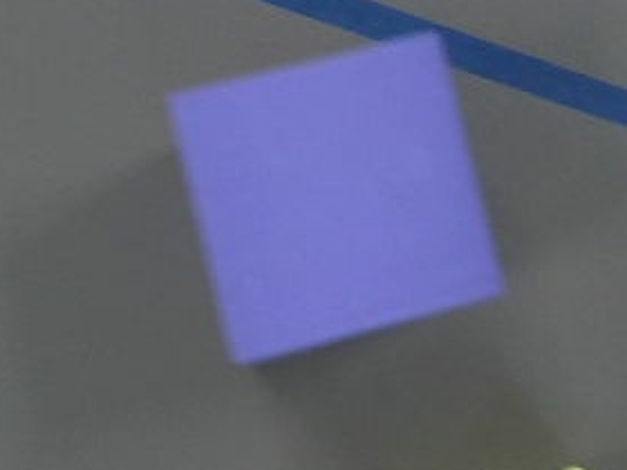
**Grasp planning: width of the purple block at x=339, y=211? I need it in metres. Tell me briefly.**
The breadth of the purple block at x=339, y=211 is about 0.057 m.

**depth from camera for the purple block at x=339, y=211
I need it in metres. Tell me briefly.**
Measured from the camera, the purple block at x=339, y=211 is 0.213 m away.

